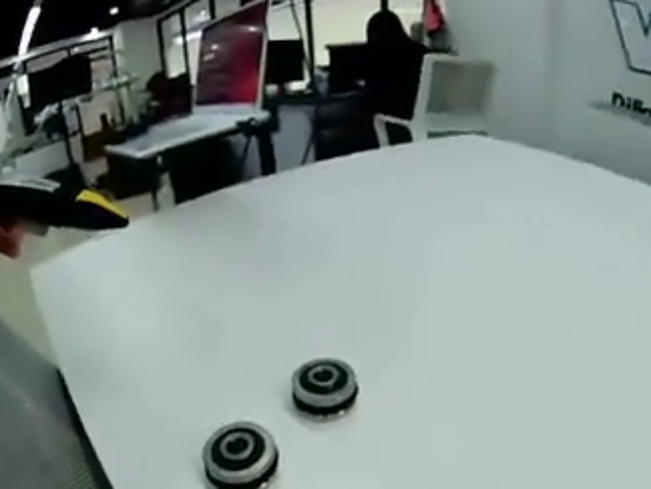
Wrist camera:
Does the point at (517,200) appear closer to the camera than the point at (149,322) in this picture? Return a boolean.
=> False
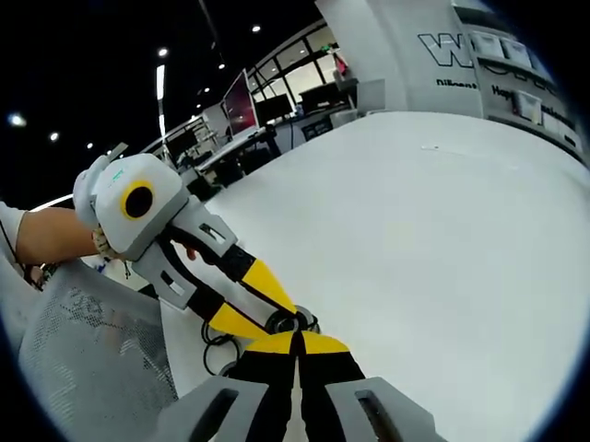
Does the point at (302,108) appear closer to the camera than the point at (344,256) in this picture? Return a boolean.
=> False
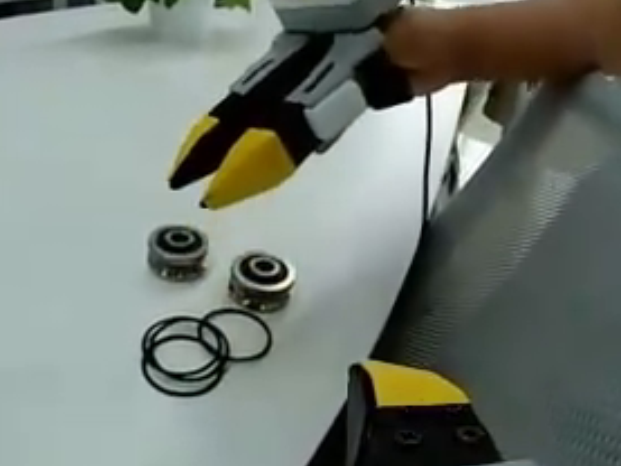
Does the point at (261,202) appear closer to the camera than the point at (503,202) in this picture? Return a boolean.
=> False
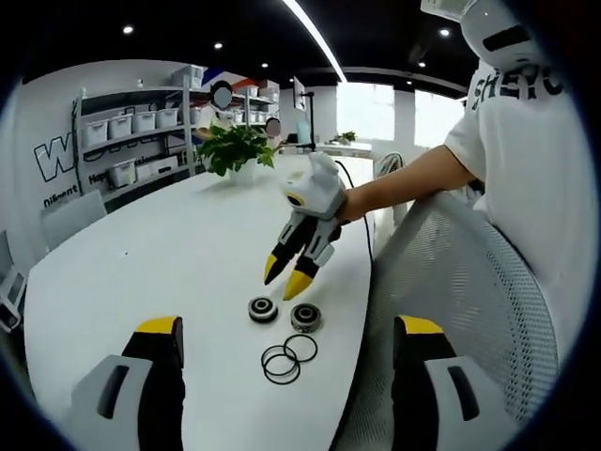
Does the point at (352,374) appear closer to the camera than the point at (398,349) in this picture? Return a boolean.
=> False
